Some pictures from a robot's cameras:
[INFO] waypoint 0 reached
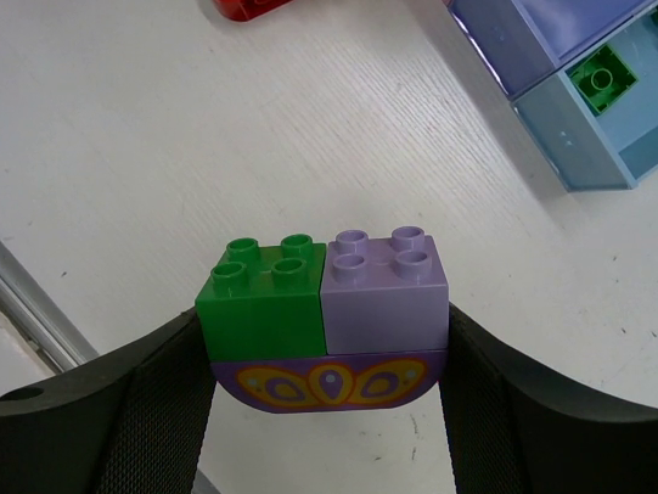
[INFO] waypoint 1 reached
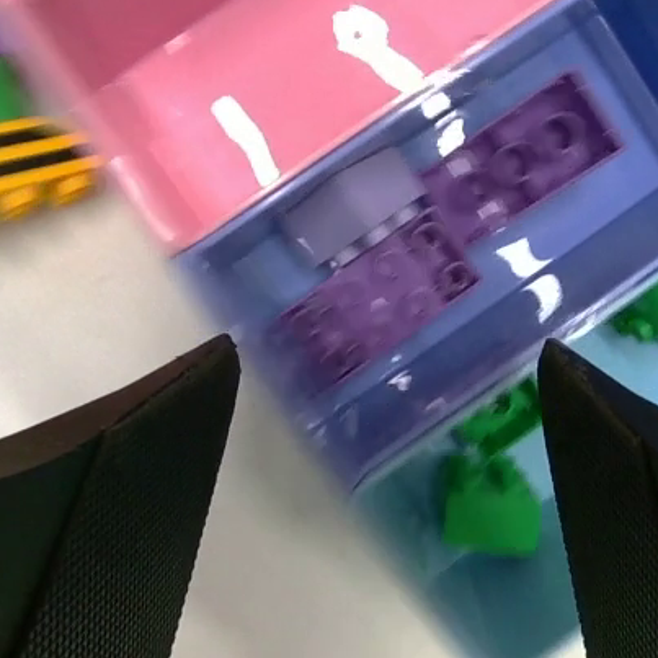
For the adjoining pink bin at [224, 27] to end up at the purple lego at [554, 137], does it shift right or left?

right

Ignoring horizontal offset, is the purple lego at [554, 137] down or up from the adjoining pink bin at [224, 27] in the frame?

down

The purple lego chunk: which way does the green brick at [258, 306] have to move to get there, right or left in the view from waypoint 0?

right

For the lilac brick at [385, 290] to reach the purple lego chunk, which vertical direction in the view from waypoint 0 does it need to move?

down

